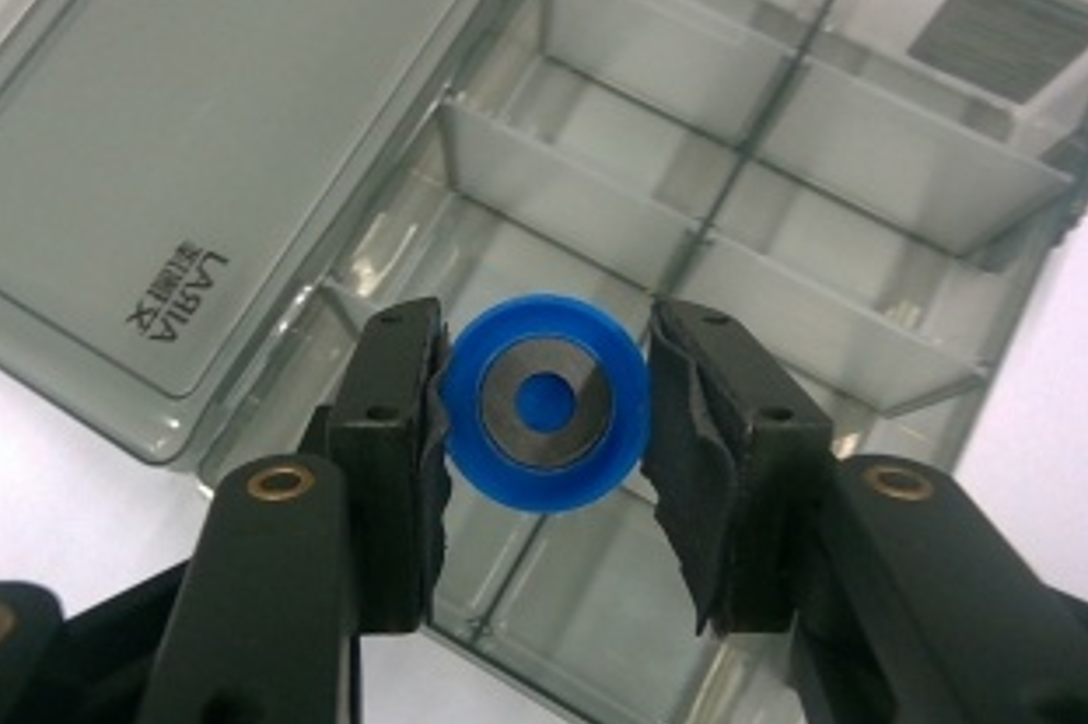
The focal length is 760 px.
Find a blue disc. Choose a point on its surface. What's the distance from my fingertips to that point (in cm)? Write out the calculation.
Where the fingertips would meet: at (530, 362), depth ≈ 10.8 cm
Blue disc: at (575, 417), depth ≈ 9.4 cm
Ahead = object depth - fingertip depth = 9.4 - 10.8 = -1.4 cm
Right of the fingertips ≈ 0.5 cm
Down from the fingertips ≈ 0.7 cm
Straight-line distance = √(ahead² + right² + down²) = √((-1.4)² + 0.5² + 0.7²) = 1.6 cm
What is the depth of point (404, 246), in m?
0.203
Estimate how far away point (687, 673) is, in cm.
17.9
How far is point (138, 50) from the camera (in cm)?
21.5
